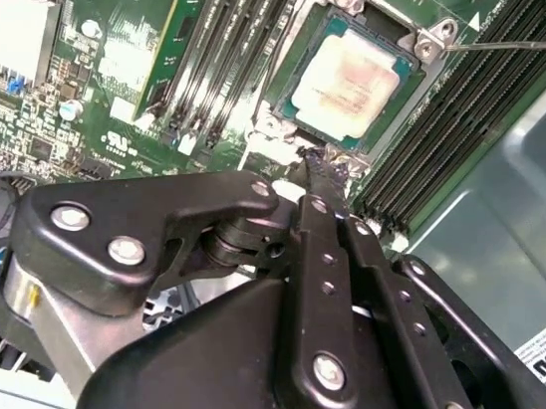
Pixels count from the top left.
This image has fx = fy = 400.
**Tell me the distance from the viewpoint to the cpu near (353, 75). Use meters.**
0.189 meters

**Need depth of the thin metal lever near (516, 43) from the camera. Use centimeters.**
14.2 centimeters

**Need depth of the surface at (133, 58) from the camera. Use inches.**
7.8 inches

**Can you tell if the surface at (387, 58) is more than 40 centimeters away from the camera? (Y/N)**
N

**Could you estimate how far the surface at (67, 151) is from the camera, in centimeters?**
22.6 centimeters

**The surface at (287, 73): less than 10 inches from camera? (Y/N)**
Y

